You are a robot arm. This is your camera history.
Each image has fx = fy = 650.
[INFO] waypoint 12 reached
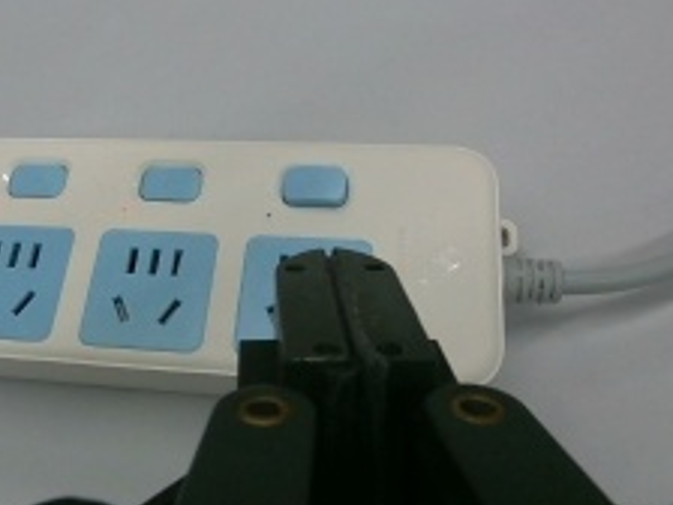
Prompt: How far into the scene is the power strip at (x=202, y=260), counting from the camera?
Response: 17.5 centimeters.

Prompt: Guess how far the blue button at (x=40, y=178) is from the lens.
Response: 18.9 centimeters.

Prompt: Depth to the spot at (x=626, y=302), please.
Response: 20.0 centimeters.

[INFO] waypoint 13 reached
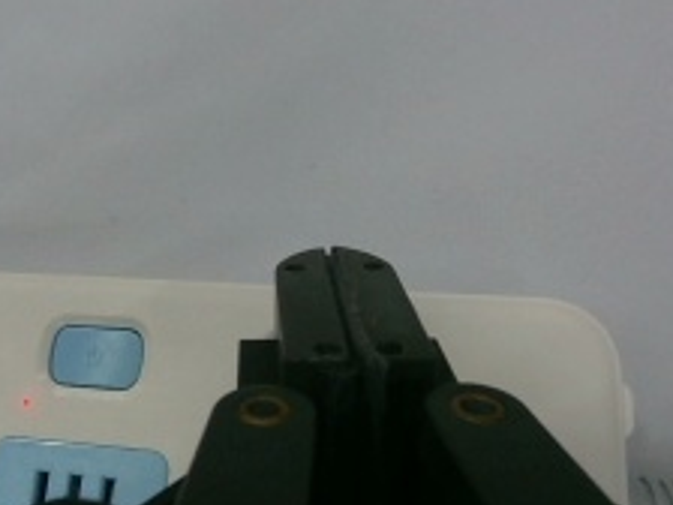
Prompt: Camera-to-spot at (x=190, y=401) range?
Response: 11.5 centimeters.

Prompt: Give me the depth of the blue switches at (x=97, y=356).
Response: 11.8 centimeters.

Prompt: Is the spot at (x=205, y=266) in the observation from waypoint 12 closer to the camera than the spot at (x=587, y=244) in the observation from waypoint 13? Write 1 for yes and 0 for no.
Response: 0

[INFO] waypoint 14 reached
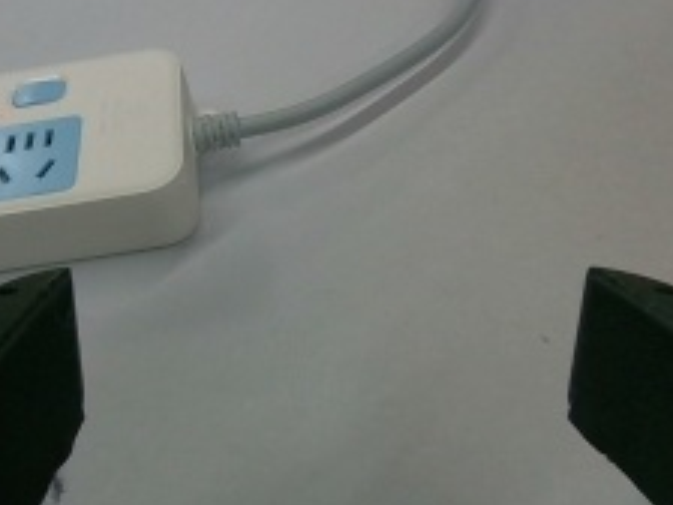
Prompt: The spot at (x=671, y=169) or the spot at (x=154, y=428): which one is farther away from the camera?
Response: The spot at (x=671, y=169).

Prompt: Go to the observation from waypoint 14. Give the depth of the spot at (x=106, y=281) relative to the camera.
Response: 20.9 centimeters.

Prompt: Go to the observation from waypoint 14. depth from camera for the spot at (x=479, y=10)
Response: 29.3 centimeters.

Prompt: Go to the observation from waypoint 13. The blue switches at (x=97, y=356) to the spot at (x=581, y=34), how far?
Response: 13.5 centimeters.

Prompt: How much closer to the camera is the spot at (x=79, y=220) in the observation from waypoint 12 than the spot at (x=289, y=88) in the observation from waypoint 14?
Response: 8.1 centimeters.

